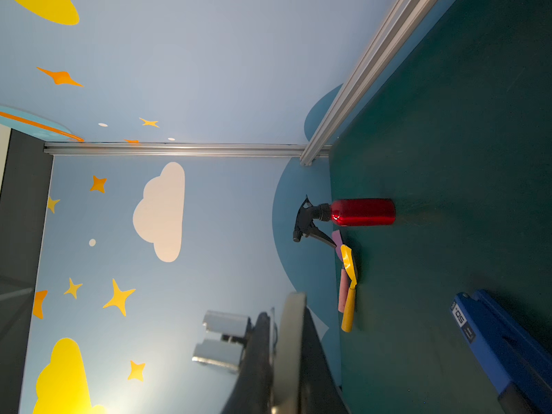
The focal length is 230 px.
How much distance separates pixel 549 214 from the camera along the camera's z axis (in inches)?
7.80

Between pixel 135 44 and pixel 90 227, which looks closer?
pixel 135 44

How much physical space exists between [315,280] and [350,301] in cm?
20.7

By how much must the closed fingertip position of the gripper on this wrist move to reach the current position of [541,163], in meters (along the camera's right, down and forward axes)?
(0.234, -0.080, 0.103)

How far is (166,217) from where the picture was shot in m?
0.788

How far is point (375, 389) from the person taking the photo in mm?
520

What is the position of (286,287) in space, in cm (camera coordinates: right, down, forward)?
(3.4, 24.6, 79.3)

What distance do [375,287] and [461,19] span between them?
441 millimetres

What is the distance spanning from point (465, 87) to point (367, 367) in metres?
0.555

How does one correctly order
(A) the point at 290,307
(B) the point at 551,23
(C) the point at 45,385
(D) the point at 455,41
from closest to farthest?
1. (A) the point at 290,307
2. (B) the point at 551,23
3. (D) the point at 455,41
4. (C) the point at 45,385

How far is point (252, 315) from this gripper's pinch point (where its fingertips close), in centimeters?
74.0

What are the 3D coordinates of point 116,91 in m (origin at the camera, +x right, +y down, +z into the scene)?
(-0.344, -0.233, 0.485)

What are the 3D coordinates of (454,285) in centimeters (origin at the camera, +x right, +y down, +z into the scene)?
(22.6, 9.2, 30.2)

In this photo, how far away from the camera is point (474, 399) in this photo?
0.284m

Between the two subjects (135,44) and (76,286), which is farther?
(76,286)

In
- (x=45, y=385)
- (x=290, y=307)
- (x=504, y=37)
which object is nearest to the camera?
(x=290, y=307)

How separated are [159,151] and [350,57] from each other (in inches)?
26.34

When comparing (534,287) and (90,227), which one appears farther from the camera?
(90,227)

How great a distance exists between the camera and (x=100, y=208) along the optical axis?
77.7 centimetres

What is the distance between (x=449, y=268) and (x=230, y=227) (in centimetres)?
62.3

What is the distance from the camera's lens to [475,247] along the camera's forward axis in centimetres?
26.9

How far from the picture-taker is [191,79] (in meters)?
0.449

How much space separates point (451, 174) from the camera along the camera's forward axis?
0.297 meters

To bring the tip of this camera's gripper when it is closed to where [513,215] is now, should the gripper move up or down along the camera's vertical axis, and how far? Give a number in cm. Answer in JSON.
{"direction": "up", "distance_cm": 3.6}

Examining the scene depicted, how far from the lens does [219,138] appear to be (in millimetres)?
743

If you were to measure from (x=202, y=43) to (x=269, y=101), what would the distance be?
0.205 metres

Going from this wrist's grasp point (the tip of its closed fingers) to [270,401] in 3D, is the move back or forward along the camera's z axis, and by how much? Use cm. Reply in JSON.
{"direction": "back", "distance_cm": 3.4}
